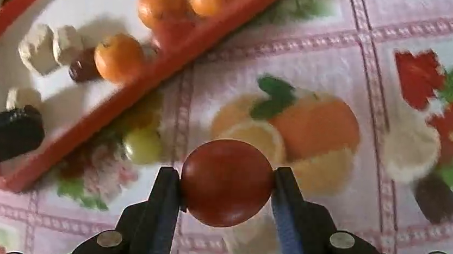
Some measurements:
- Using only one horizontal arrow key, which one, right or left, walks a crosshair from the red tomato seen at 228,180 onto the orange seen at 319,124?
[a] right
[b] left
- a
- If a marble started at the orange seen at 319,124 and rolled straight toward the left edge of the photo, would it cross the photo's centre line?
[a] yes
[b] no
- a
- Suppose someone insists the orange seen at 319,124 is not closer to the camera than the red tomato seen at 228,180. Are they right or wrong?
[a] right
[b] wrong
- a
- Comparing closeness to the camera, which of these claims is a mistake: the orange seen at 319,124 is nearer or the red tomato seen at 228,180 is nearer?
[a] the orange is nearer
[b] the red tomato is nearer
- a
